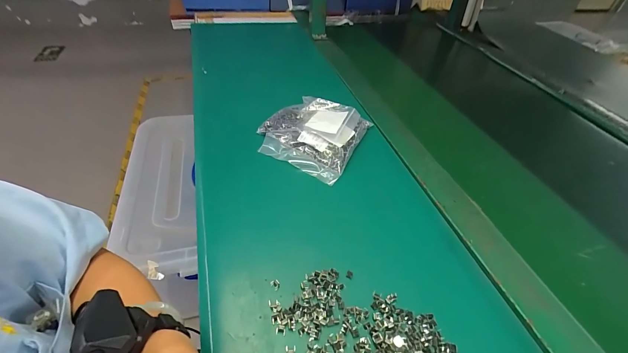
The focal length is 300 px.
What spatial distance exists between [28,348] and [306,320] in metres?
0.197

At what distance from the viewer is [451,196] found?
415mm

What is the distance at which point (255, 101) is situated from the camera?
119.7 centimetres

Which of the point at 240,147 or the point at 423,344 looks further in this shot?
the point at 240,147

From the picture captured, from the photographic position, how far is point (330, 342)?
26.6 cm

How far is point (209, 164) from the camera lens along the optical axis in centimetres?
135.2

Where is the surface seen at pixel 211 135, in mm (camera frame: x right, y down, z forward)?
(-424, -171, 1230)

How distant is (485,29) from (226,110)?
91.6cm

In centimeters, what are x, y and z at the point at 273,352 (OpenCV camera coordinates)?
(-3.5, 15.3, 25.9)

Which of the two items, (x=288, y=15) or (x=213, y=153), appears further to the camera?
(x=213, y=153)

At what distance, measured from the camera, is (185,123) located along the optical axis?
1031 millimetres

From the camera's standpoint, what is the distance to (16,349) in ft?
0.603

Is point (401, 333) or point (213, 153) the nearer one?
point (401, 333)

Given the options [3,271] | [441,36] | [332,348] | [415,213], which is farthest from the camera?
[441,36]

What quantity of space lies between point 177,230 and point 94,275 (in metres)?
0.488

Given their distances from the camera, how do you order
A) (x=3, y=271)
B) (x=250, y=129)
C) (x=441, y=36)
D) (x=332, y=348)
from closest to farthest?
(x=3, y=271) < (x=332, y=348) < (x=441, y=36) < (x=250, y=129)

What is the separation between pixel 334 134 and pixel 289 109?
0.103m

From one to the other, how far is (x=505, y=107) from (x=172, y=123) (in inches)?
47.22

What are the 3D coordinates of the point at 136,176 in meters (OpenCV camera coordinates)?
(-0.542, -0.001, 0.908)

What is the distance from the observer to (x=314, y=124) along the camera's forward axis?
0.445 m

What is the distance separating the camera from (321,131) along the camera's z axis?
1.447ft

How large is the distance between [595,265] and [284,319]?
1.249 ft

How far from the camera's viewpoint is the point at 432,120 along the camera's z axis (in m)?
1.197
